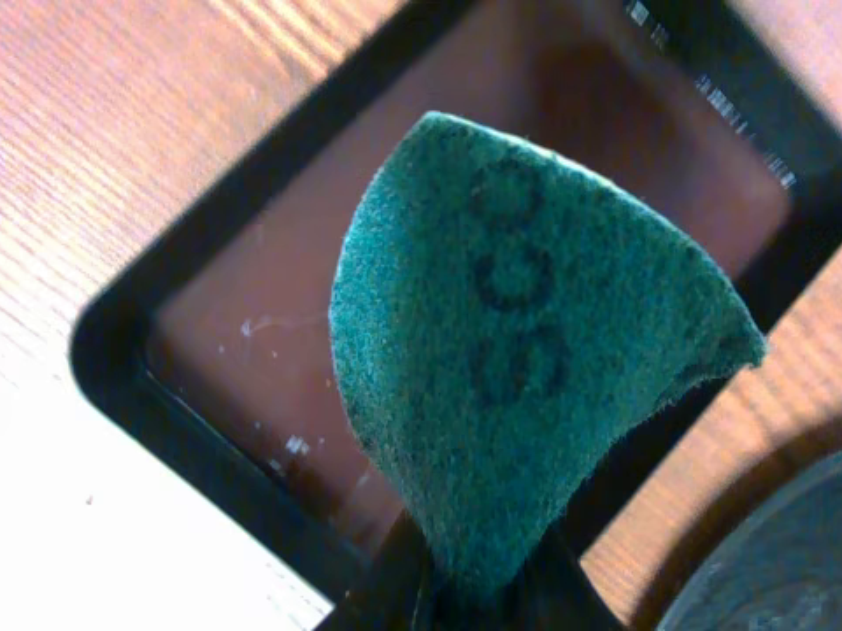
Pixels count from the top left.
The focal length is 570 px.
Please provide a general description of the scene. A dark gripper at the bottom edge holds a teal, felt-like piece bearing faint dark markings. Behind it is a black-rimmed rectangular tray with a brownish interior, placed on a wood-grained surface. Part of a dark, rounded object is visible in the lower right corner, and the lower left area is brightly overexposed.
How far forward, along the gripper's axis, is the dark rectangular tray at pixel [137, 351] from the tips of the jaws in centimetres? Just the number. 11.7
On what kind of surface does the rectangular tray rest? The rectangular tray rests on a surface with a visible wood grain.
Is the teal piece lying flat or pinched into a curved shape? The teal piece is pinched at its lower end into a curved shape.
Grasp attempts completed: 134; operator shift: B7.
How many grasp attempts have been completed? 134 grasp attempts
